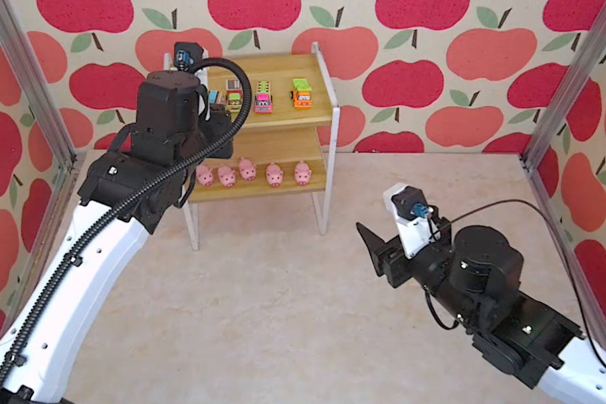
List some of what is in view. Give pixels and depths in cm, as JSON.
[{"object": "green orange toy truck", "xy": [301, 95], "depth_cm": 83.4}]
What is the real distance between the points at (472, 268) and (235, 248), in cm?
62.3
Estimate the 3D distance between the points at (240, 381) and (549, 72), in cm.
93.4
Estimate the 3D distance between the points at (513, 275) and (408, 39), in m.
0.681
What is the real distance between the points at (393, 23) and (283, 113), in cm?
35.2
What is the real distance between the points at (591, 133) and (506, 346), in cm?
74.0
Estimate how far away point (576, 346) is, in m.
0.504
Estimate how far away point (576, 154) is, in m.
1.098
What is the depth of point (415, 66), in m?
1.087
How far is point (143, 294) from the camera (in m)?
0.994
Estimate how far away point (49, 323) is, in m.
0.430
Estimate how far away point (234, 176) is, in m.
0.954
